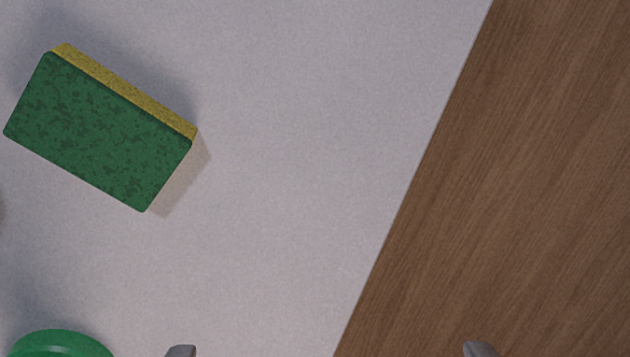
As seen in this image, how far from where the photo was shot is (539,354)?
1.63m

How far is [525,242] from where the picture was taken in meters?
1.42

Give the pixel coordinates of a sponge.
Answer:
(99, 127)

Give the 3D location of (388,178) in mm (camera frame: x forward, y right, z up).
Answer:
(339, 51, 0)

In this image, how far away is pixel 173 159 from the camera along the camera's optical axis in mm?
291

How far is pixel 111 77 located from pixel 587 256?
1.51 metres

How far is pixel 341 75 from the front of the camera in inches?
11.94

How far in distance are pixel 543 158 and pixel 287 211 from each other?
113.0cm

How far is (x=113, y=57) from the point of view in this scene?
289mm

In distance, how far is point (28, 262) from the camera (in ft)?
1.16

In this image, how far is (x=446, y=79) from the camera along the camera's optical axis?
0.31m

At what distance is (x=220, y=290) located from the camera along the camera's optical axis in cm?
37.5

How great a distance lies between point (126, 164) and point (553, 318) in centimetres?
159.5

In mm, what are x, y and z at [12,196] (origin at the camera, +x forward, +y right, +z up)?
(327, -206, -12)
